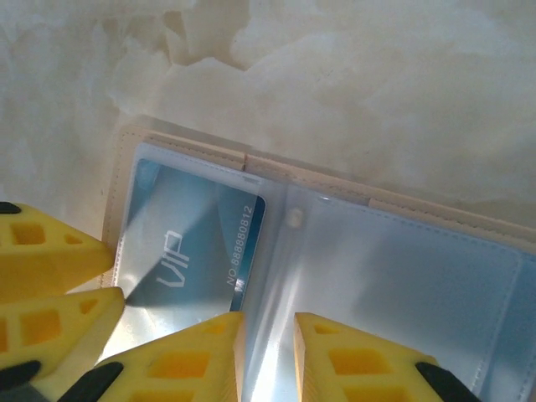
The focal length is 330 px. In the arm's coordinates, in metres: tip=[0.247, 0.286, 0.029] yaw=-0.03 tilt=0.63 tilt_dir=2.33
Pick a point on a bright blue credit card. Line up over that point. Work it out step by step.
Bright blue credit card: at (193, 229)
Where the gripper would land: (292, 311)
Error right in the picture ~ -0.036 m
Error up in the picture ~ 0.026 m
Picture right, in the arm's axes = (cos(yaw), sin(yaw)) = (cos(-0.03), sin(-0.03)) = (1.000, -0.030)
Picture up, in the arm's axes = (-sin(yaw), cos(yaw)) = (0.030, 1.000)
Move = error right * picture right + error up * picture up = -0.036 * (1.000, -0.030) + 0.026 * (0.030, 1.000) = (-0.035, 0.027) m
New position = tip + move = (0.247, 0.286) + (-0.035, 0.027) = (0.212, 0.313) m
Length of the move = sqrt((-0.035)**2 + 0.027**2) = 0.044 m
Lined up before moving (within 0.02 m)? 0.044 >= 0.02, so no
